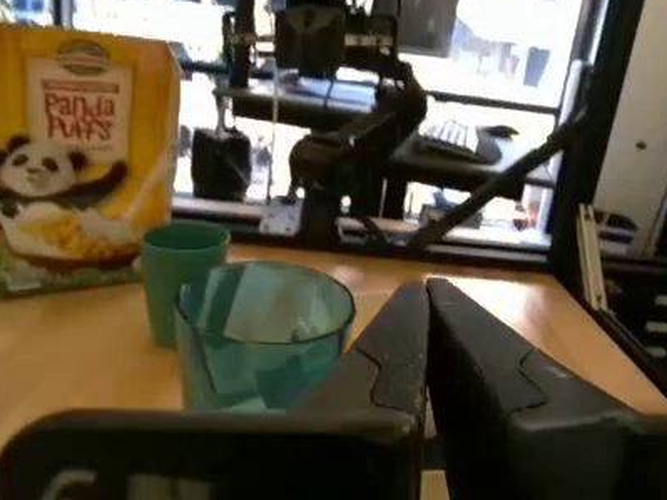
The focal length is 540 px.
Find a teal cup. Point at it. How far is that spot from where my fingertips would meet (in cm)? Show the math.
Where the fingertips would meet: pixel (421, 299), depth ≈ 11.0 cm
Teal cup: pixel (263, 313), depth ≈ 29.8 cm
Forward = object depth - fingertip depth = 29.8 - 11.0 = 18.8 cm
Right of the fingertips ≈ -6.9 cm
Down from the fingertips ≈ 4.1 cm
Straight-line distance = √(forward² + right² + down²) = √(18.8² + (-6.9)² + 4.1²) = 20.4 cm
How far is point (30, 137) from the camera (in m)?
0.511
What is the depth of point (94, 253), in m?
0.568
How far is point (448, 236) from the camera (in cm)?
82.6
